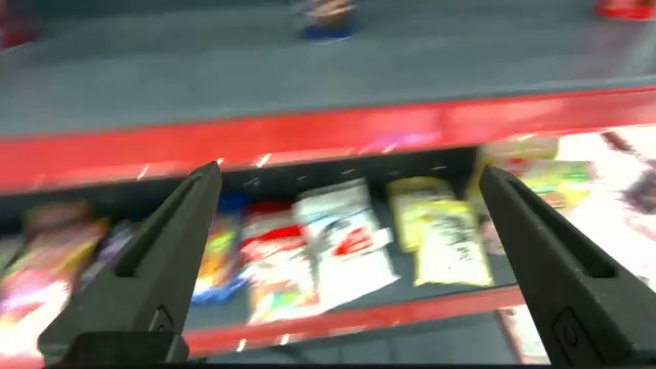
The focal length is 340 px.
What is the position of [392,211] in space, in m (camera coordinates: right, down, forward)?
(0.141, 0.045, 0.733)

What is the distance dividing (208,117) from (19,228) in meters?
0.746

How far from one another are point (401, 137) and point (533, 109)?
128 millimetres

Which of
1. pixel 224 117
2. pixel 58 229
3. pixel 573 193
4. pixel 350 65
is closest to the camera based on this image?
pixel 224 117

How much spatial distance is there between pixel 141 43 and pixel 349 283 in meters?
0.483

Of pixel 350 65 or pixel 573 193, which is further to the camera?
pixel 573 193

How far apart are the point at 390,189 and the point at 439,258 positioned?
8.08 inches

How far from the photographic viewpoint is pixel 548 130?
0.322m

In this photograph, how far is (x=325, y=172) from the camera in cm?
74.2

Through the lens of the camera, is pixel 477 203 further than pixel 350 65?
Yes

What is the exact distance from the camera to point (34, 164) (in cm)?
28.9

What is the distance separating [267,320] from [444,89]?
46.7 centimetres

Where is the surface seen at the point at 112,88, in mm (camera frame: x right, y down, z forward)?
(-218, -104, 337)

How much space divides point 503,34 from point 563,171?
290 millimetres

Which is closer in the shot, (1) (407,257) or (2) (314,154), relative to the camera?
(2) (314,154)

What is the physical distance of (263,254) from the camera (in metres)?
0.624

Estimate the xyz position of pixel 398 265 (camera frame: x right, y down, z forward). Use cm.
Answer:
(13.6, 14.4, 64.6)

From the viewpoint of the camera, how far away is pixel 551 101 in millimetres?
313

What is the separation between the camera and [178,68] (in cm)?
36.6

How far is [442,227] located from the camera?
2.216 ft

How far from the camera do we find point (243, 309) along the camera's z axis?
0.589 metres

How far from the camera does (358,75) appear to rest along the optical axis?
0.337m

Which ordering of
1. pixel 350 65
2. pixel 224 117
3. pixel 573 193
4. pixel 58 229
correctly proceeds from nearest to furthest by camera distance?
1. pixel 224 117
2. pixel 350 65
3. pixel 573 193
4. pixel 58 229
